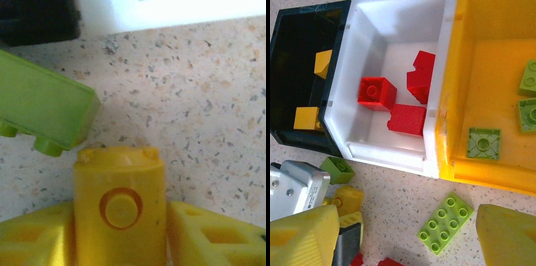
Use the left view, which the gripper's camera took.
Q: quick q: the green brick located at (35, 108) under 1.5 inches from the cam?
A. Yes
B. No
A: B.
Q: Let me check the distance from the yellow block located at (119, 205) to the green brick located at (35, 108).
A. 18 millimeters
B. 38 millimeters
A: B.
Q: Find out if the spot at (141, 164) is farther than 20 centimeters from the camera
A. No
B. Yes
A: A.
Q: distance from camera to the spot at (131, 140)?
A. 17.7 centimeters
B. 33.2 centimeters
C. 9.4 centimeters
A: C.
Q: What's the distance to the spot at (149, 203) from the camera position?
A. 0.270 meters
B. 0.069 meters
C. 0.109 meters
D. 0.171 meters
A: B.
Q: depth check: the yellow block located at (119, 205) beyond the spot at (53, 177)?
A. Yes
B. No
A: B.
